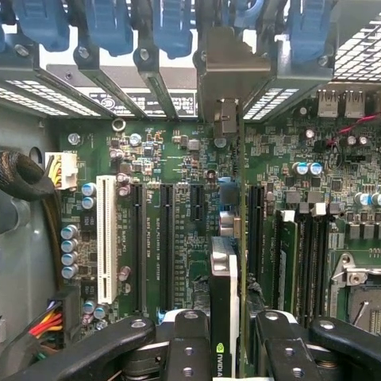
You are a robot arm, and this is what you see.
Question: For the gpu located at (225, 277) and the green motherboard located at (170, 159), whose distance to the camera is larger? Answer in a sentence.
Answer: Ranking the gpu located at (225, 277) and the green motherboard located at (170, 159) by depth, the farther comes out as the green motherboard.

Question: Work out how far the green motherboard located at (170, 159) is from the gpu located at (225, 277). Roughly is fine. Answer in a sentence.
Answer: Taking depth into account, the green motherboard located at (170, 159) and the gpu located at (225, 277) are 11 cm apart.

Question: Let me check the distance from point (122, 38) to point (56, 173). Roughly is fine. Answer in a sentence.
Answer: Measured in 3D, the distance from point (122, 38) to point (56, 173) is 12 cm.

Question: Could you tell me how far apart point (125, 159) and point (120, 347) really are? Roughly is fine. Answer in a sentence.
Answer: Point (120, 347) lies at a distance from point (125, 159) of about 15 cm.

Question: Let me know the depth of point (109, 274). Roughly is fine. Answer in a sentence.
Answer: From the lens, point (109, 274) is about 21 cm away.

Question: For point (380, 258) and point (284, 355), whose distance to the camera is larger? Answer in a sentence.
Answer: Depth comparison of point (380, 258) and point (284, 355): the farther is point (380, 258).

